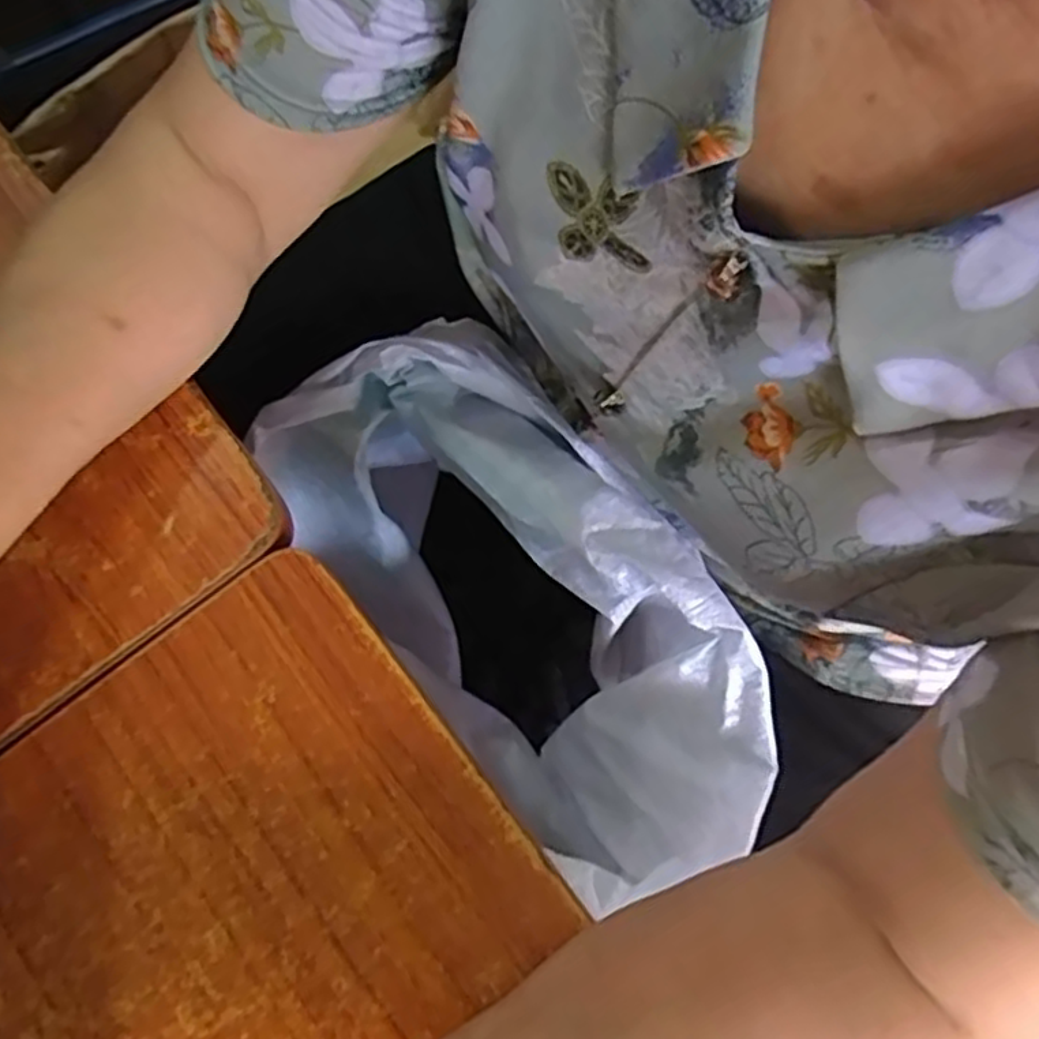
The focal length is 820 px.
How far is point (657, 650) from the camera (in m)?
0.469
